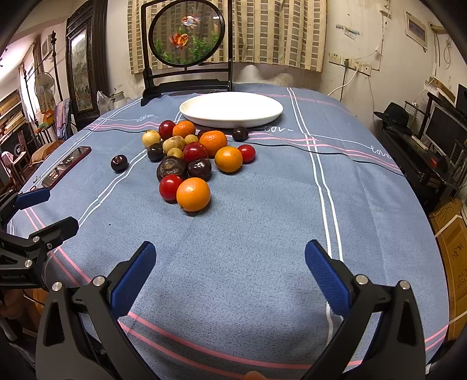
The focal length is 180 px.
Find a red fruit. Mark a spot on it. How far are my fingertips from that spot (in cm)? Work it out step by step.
Where the fingertips would meet: at (232, 240), depth: about 12.9 cm
Red fruit: at (170, 187), depth: about 20.3 cm
Forward = object depth - fingertip depth = 20.3 - 12.9 = 7.4 cm
Right of the fingertips: about -7.3 cm
Down from the fingertips: about -4.1 cm
Total distance = sqrt(forward^2 + right^2 + down^2) = sqrt(7.4^2 + (-7.3)^2 + (-4.1)^2) = 11.2 cm
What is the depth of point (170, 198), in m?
0.21
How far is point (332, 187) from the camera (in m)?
0.23
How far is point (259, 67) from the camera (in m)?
1.02
